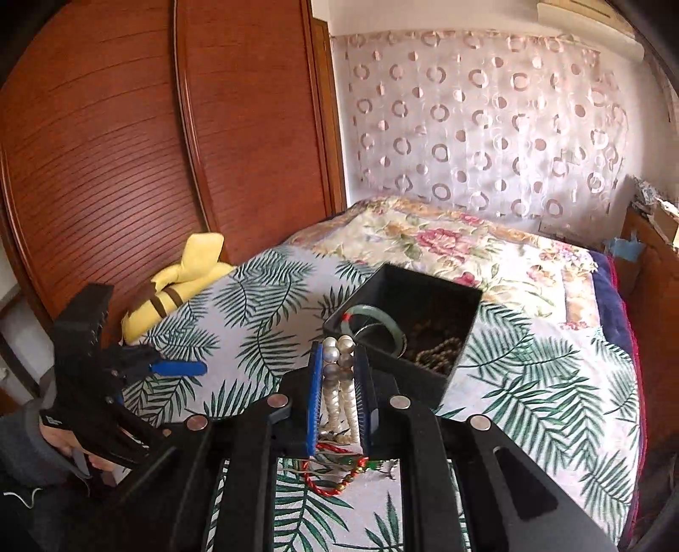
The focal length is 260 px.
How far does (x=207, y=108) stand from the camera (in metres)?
0.687

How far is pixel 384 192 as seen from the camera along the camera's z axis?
218.6cm

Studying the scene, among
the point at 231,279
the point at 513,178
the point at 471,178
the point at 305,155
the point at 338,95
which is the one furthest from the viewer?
the point at 338,95

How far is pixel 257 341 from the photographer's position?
0.316 metres

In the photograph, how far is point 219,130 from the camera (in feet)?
2.514

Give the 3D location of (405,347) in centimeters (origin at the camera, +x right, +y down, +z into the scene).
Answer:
(7.2, 6.5, 27.0)

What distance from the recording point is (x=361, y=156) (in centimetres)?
210.7

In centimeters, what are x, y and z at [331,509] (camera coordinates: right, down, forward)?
(-0.5, 17.5, 15.0)

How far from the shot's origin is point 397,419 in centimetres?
7.4

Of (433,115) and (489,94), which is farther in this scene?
(433,115)

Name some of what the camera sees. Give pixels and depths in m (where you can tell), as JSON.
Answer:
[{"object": "yellow plush toy", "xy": [183, 279], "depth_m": 0.619}, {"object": "pearl necklace", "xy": [337, 396]}, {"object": "wooden wardrobe", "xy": [148, 148], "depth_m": 0.602}, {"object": "green bangle", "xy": [384, 320]}, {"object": "floral quilt", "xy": [446, 242], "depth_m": 1.058}]

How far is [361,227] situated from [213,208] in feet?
2.121

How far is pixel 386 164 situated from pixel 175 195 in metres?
1.762

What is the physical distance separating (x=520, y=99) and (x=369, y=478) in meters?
2.096

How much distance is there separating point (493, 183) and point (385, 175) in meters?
0.920

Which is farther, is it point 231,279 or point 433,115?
point 433,115

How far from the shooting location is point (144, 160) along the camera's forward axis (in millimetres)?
608

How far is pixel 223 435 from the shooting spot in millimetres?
67
